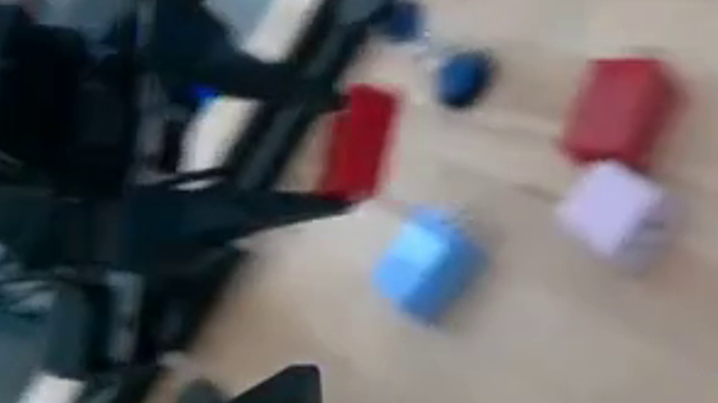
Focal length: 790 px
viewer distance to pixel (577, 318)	39.0 cm
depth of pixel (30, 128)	27.8 cm
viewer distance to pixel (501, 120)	50.3 cm
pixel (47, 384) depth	76.4 cm
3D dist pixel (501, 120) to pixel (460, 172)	4.2 cm
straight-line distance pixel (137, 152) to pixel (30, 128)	3.9 cm
